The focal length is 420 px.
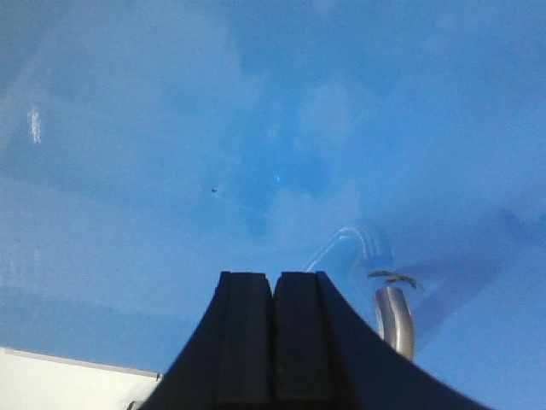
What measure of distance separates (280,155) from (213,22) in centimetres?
5.9

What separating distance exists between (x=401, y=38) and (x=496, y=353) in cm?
18.0

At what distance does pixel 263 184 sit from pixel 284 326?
0.342 ft

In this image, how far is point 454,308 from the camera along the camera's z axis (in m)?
0.226

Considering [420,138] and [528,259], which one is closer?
[420,138]

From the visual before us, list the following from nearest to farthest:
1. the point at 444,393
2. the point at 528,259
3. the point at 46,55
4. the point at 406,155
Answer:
the point at 444,393, the point at 46,55, the point at 406,155, the point at 528,259

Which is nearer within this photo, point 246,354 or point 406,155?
point 246,354

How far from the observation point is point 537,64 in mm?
165

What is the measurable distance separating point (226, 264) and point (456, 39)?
0.140 m

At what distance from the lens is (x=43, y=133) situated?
0.175 m

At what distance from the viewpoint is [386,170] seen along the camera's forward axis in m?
0.187

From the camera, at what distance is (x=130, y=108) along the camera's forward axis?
16.9cm

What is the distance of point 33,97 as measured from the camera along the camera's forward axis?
16.7 centimetres

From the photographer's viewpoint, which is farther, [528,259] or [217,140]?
[528,259]

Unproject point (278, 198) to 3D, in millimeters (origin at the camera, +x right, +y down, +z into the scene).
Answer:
(3, 4, 193)

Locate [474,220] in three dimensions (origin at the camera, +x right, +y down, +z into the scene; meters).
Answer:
(0.096, 0.015, 0.202)

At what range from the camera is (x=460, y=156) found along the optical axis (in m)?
0.184

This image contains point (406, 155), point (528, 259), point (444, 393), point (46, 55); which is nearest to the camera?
point (444, 393)

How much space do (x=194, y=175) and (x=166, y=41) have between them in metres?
0.056

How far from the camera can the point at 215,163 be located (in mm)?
182

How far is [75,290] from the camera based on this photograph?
8.54 inches

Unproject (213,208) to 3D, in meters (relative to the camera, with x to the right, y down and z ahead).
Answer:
(-0.026, 0.009, 0.194)

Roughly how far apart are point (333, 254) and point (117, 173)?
108 mm
